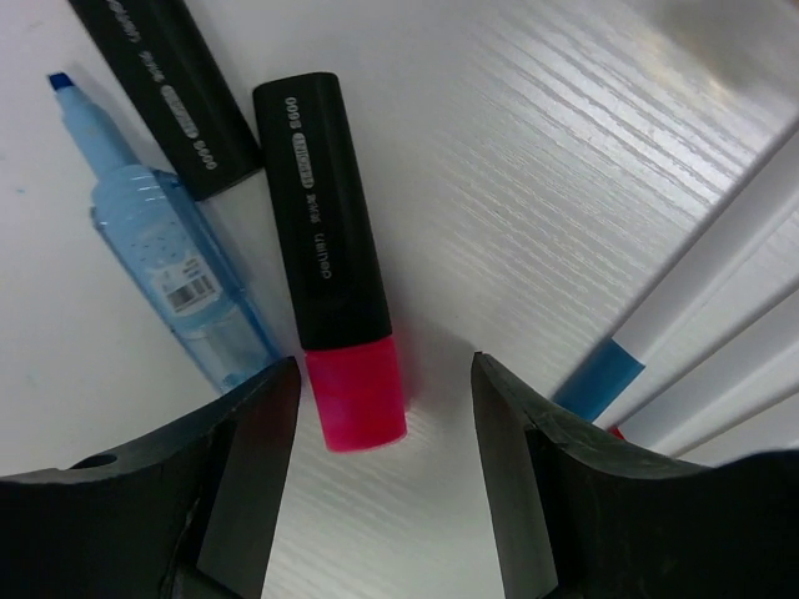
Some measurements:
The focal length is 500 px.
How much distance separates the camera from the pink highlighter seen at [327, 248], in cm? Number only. 13.3
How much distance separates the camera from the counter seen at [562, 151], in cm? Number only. 13.5
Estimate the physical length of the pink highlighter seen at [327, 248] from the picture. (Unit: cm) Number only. 10.6
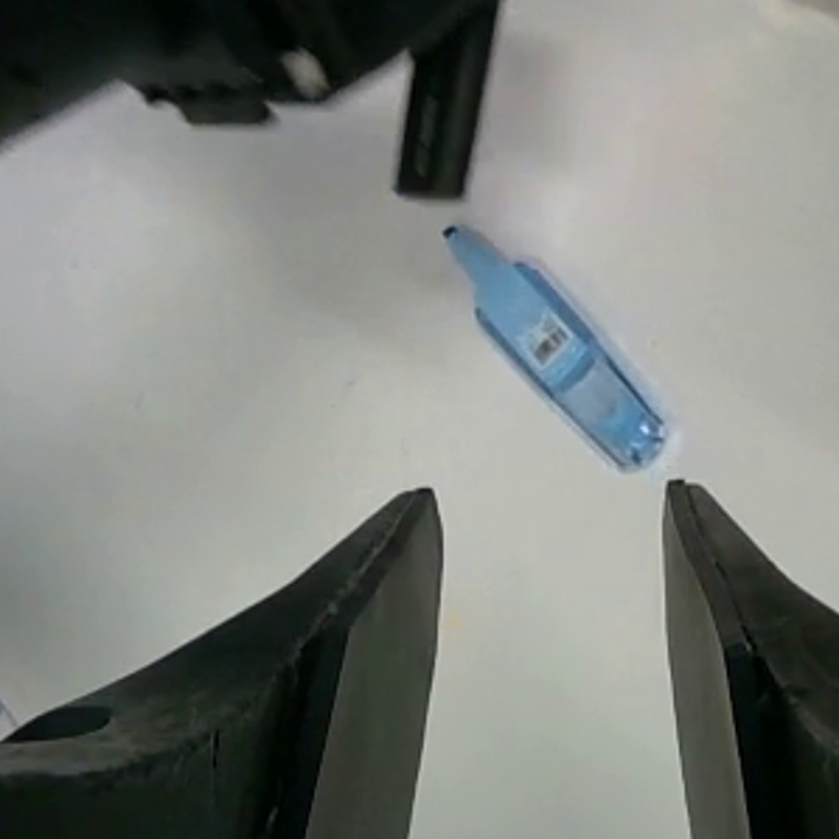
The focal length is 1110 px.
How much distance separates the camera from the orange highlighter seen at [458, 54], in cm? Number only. 30.0
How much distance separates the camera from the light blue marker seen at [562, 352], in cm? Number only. 36.5
